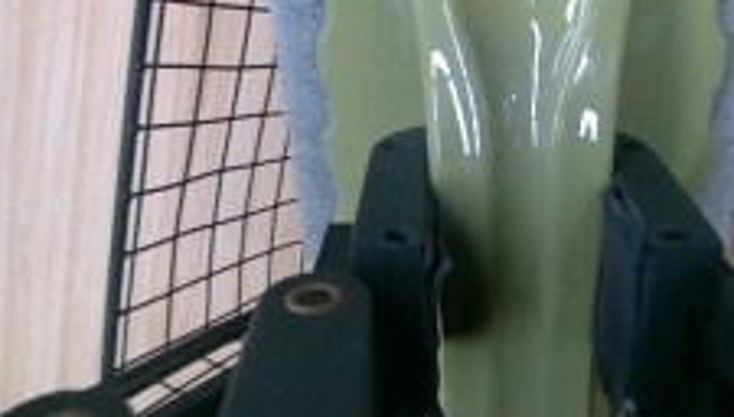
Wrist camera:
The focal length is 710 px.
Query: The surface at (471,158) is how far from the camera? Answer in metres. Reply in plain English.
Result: The depth of the surface at (471,158) is 0.08 m.
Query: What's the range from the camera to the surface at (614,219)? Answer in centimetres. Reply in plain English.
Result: Measured from the camera, the surface at (614,219) is 8 cm away.
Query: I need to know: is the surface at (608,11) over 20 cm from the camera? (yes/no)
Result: No
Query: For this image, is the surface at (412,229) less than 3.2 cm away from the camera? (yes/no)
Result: No
